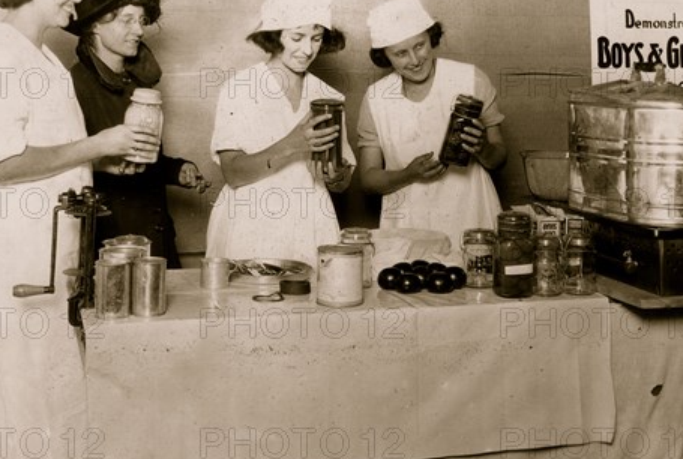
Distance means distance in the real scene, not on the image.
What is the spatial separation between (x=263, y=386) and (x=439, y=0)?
9.30 ft

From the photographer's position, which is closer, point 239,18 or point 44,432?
point 44,432

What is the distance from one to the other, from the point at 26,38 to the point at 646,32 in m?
3.47

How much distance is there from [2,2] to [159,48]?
1.22 meters

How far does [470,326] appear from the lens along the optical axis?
289 cm

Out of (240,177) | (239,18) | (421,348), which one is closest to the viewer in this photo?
(421,348)

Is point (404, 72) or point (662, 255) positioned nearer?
point (662, 255)

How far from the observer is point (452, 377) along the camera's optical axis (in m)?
2.89

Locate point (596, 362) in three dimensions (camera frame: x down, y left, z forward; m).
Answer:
(0.45, -0.86, 3.03)

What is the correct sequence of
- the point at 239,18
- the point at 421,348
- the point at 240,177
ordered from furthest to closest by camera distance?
the point at 239,18
the point at 240,177
the point at 421,348

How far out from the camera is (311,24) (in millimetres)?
3639

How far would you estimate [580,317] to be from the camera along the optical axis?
9.84 feet

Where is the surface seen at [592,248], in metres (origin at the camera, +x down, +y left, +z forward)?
(0.07, -0.87, 3.12)

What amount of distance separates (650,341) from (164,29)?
2787 mm

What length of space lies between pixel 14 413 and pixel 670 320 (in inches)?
92.4

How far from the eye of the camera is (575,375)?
301 cm

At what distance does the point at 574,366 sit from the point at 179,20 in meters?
2.68

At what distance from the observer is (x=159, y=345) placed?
265 centimetres

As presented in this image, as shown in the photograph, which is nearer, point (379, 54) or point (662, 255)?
point (662, 255)

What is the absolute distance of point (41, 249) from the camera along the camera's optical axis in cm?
329

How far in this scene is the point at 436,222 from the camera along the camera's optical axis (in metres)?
4.16

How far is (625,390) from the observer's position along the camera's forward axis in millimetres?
3103

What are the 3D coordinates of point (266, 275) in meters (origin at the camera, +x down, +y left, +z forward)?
(0.16, 0.26, 3.16)
